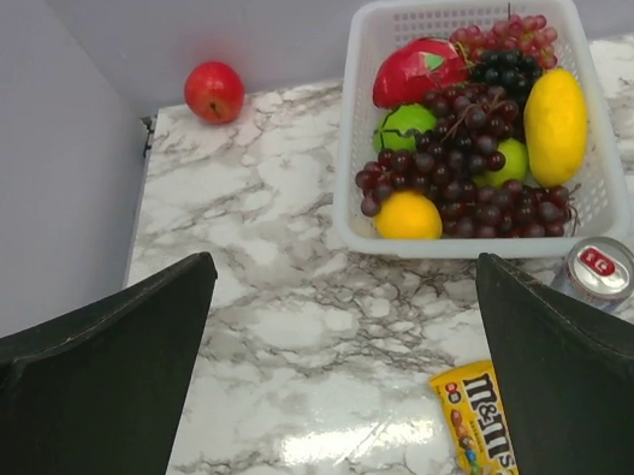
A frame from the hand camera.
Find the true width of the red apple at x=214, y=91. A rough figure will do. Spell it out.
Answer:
Eight centimetres.
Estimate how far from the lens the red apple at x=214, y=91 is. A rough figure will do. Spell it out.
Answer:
Sixty-one centimetres.
